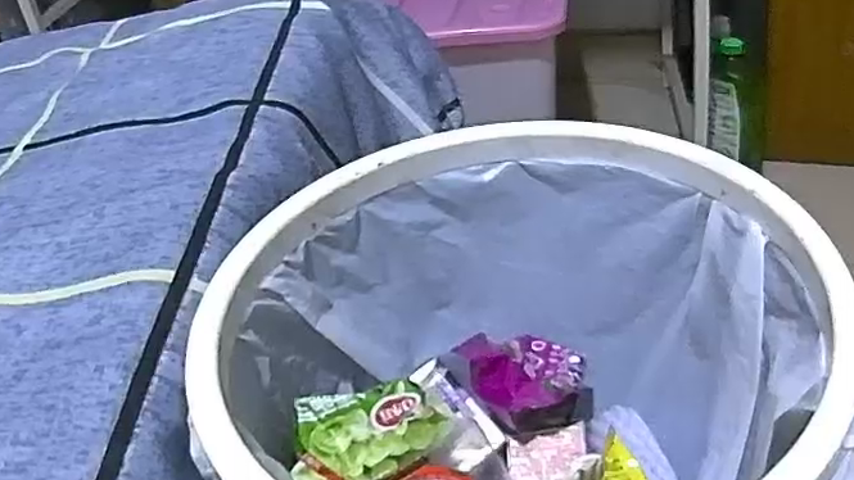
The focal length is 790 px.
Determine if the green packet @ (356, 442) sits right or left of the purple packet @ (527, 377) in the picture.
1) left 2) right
1)

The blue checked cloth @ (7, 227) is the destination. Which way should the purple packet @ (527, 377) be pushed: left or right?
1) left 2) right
1)

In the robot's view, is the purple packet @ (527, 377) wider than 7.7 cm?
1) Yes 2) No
2)

